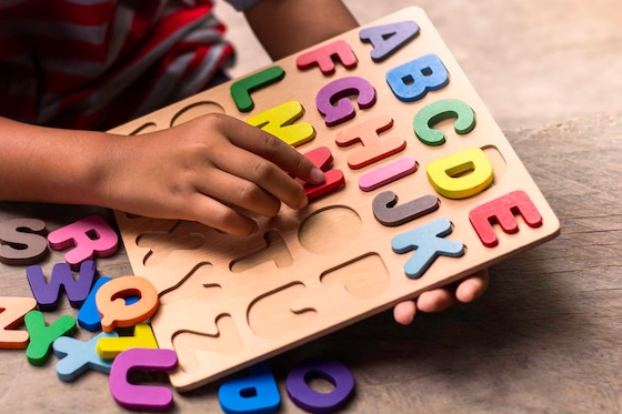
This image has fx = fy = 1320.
Camera distance of the colorful wooden letter at pixel (x=427, y=245)?
(A) 41.3 centimeters
(B) 157.7 centimeters
(C) 80.7 centimeters
(D) 21.2 centimeters
(C)
I need the length of the pink letter piece at pixel (x=503, y=215).
(A) 0.4 centimeters
(B) 0.8 centimeters
(C) 4.1 centimeters
(D) 1.9 centimeters
(C)
How far does the camera sit from the wooden puzzle tray?
(A) 120.1 centimeters
(B) 84.4 centimeters
(B)
